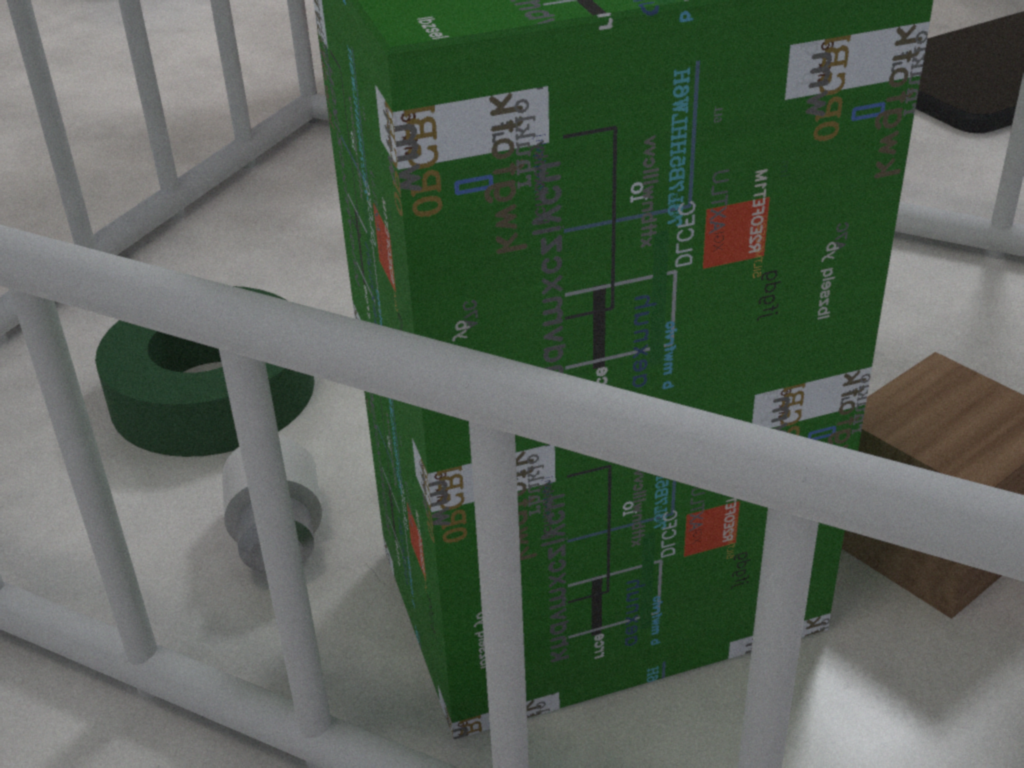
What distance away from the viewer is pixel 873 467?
0.537ft

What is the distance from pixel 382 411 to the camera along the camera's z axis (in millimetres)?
272

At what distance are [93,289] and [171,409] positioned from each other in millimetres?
143

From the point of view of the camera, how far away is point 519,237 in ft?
0.684

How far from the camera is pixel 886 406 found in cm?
30.5

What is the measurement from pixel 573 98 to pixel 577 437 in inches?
2.19

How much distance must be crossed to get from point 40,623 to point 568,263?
0.164 metres

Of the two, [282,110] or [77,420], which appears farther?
[282,110]

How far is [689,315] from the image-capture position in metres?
0.230

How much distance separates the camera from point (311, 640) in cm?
25.0

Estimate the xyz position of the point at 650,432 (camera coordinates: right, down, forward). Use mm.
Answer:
(19, 7, 174)

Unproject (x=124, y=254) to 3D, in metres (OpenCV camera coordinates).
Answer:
(-0.140, -0.047, 0.455)

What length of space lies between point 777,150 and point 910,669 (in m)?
0.137

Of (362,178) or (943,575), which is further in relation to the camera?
(943,575)

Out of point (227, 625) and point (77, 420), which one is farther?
point (227, 625)

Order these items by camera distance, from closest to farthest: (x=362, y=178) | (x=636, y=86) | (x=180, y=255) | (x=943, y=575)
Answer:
(x=636, y=86) → (x=362, y=178) → (x=943, y=575) → (x=180, y=255)

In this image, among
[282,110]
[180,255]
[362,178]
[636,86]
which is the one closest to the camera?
[636,86]

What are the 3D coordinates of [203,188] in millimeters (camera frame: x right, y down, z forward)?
(-118, -75, 480)

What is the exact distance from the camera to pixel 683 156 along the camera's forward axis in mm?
210

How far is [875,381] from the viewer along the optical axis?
1.241ft

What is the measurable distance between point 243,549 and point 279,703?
4.9 cm

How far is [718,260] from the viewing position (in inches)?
8.85

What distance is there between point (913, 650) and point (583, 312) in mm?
132
